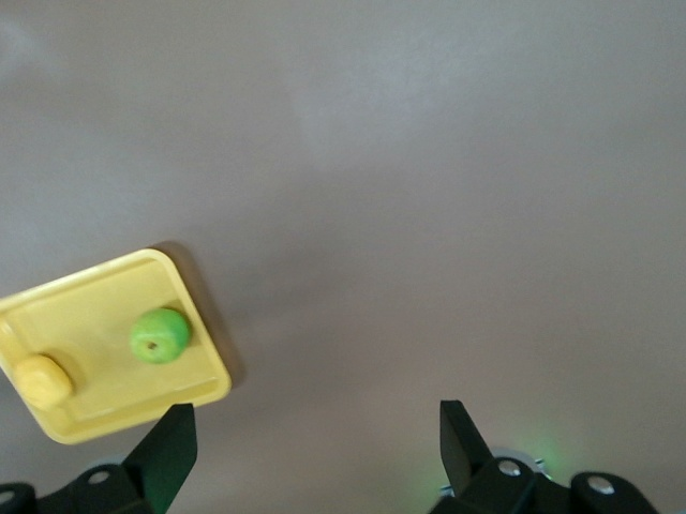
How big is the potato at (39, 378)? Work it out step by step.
Actual size: about 8.8 cm
Edge pixels: (26, 358), (57, 405)
Size in the image = sqrt((57 - 26)^2 + (405 - 358)^2) = 56 px
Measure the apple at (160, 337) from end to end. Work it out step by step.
Actual size: about 8.1 cm
Edge pixels: (160, 308), (160, 364)
Size in the image = 364 - 308 = 56 px
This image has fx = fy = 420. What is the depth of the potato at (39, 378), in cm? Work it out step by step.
Depth = focal length * actual size / size in the image = 420 * 8.8 / 56 = 66.0 cm
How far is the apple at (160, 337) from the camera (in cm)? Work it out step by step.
Depth = focal length * actual size / size in the image = 420 * 8.1 / 56 = 60.8 cm
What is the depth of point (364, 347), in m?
0.665
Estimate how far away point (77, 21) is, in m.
0.531
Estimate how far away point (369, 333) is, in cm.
65.8
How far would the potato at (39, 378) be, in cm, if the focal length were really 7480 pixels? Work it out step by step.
Depth = focal length * actual size / size in the image = 7480 * 8.8 / 56 = 1175.4 cm
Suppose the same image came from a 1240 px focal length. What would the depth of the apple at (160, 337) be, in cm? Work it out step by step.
Depth = focal length * actual size / size in the image = 1240 * 8.1 / 56 = 179.4 cm
